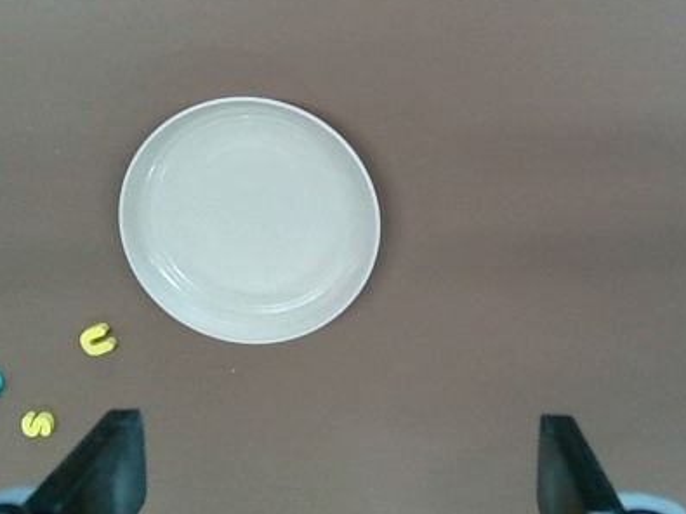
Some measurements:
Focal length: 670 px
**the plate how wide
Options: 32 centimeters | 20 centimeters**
20 centimeters

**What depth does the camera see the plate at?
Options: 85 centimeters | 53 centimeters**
53 centimeters

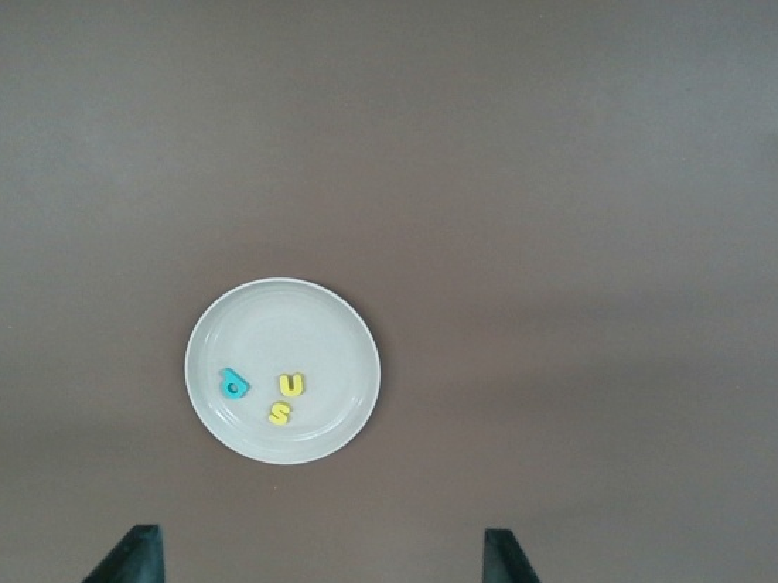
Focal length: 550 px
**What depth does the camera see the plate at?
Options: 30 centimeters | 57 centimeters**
57 centimeters

